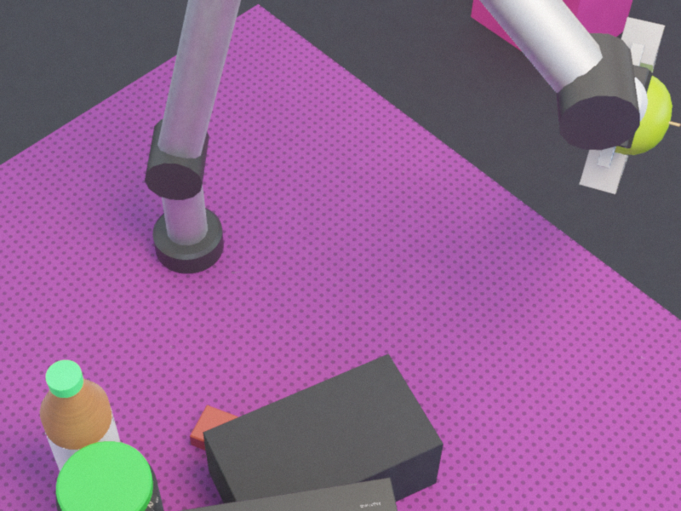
How far does the box at 329,439 lie from the point of view of this shot in cm?
112.6
Distance of the spot at pixel 629,54 from the lens in cm?
89.4
If you stretched a string from the spot at pixel 629,54 straight to the spot at pixel 48,466, how long would it be in cm?
69.0
